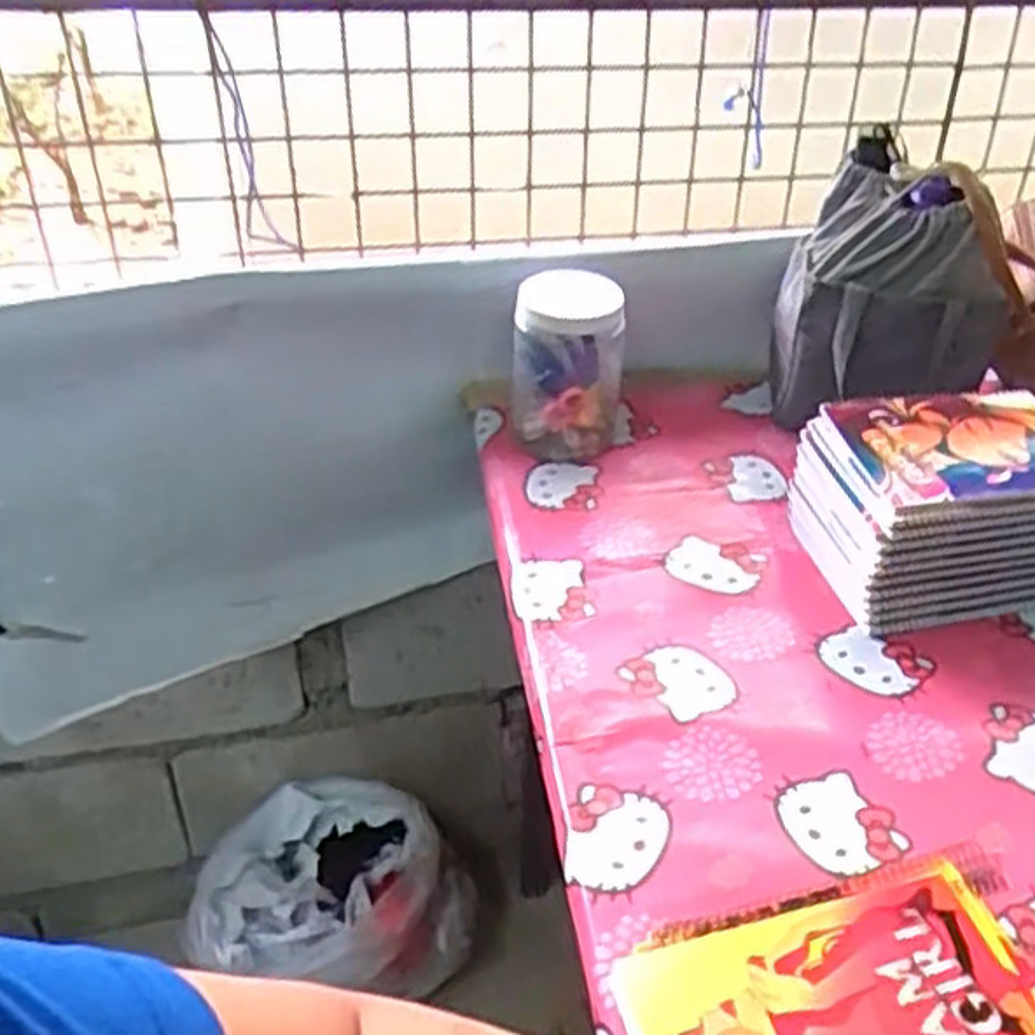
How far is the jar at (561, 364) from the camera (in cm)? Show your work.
Endpoints: (570, 269), (566, 460)
Actual size ≈ 18.5 cm
Size in pixels = sqrt((570 - 566)^2 + (460 - 269)^2) = 191 px
Focal length ≈ 1090 px
Distance from the camera = focal length * actual size / size in pixels = 1090 * 18.5 / 191 = 105.6 cm
